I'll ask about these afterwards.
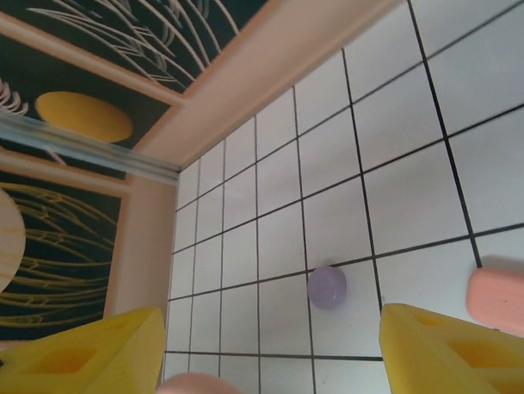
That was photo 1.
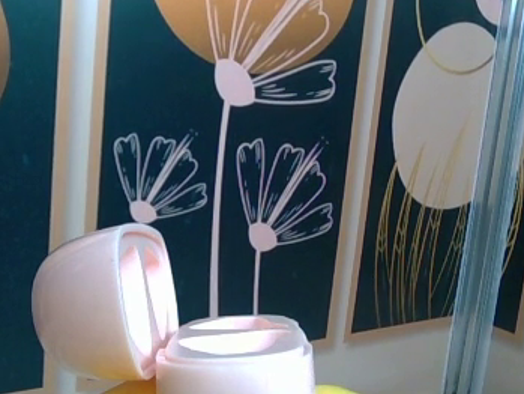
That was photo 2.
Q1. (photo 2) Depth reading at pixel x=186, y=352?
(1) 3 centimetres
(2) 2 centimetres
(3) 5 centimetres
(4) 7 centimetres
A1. 4

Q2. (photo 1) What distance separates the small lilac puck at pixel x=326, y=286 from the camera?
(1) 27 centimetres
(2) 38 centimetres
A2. 2

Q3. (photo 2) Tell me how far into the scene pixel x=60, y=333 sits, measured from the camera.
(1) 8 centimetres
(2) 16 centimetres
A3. 1

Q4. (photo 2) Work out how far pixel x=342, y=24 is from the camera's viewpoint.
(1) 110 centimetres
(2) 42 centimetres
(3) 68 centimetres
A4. 3

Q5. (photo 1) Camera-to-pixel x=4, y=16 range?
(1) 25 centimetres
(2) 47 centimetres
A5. 2

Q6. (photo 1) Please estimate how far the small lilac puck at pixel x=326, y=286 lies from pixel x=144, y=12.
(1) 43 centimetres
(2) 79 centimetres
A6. 1

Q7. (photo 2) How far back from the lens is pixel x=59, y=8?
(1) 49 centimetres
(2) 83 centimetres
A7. 1

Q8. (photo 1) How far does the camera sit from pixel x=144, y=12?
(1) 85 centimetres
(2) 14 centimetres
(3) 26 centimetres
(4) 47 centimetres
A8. 4

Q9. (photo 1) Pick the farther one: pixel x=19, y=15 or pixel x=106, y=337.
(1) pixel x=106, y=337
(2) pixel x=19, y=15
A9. 2

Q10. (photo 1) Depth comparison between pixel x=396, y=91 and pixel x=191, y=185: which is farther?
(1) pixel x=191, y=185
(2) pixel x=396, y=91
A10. 1

